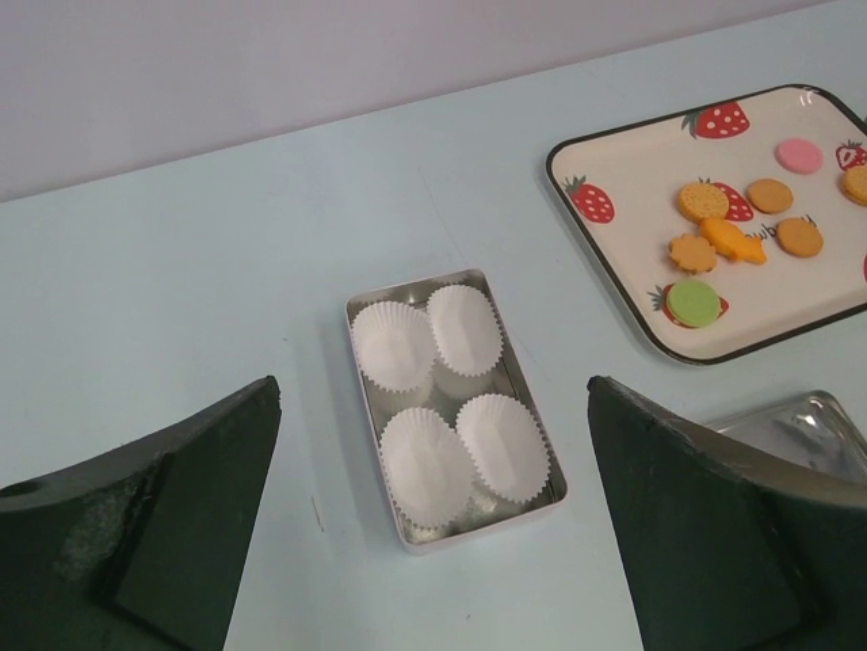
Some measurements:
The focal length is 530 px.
The gap between the jaw tips and the green disc located at (x=694, y=301) is about 0.380 m.
